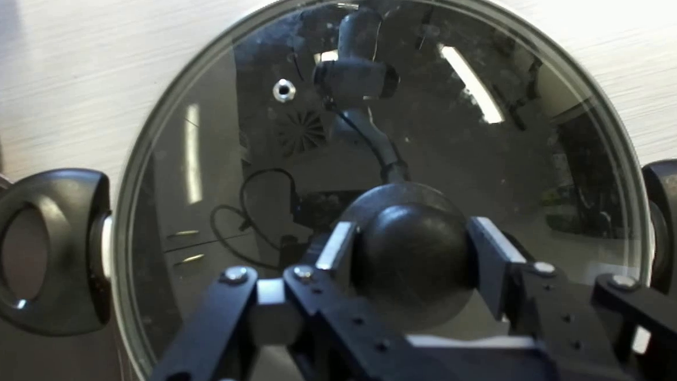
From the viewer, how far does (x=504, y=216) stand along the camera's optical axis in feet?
0.681

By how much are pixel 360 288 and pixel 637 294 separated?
8.4 cm

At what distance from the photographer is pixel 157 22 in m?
0.314

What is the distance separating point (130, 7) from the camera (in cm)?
31.4

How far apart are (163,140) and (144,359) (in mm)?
106

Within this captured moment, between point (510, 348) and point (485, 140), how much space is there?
0.131m

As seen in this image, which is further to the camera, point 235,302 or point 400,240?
point 400,240

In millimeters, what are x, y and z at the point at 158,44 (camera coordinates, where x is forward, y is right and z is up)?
(314, -133, 108)

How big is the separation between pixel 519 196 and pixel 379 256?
0.092 metres

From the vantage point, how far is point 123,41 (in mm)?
313

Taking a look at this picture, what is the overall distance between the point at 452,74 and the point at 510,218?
0.245 feet

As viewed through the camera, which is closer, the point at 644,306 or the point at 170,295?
the point at 644,306

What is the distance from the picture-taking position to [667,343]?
0.103 m

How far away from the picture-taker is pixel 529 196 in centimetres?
20.8

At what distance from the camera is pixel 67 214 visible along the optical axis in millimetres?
204

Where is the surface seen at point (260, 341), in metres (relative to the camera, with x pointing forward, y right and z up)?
(0.116, -0.022, -0.042)

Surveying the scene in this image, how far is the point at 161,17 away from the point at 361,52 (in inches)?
7.53

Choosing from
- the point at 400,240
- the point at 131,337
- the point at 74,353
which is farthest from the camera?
the point at 74,353

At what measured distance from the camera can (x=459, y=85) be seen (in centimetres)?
20.3

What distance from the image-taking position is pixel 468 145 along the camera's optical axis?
8.06 inches

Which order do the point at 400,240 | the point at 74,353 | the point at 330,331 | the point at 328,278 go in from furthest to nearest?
1. the point at 74,353
2. the point at 400,240
3. the point at 328,278
4. the point at 330,331

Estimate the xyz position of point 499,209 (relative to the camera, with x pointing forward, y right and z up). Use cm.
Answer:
(20.8, 7.9, -0.9)
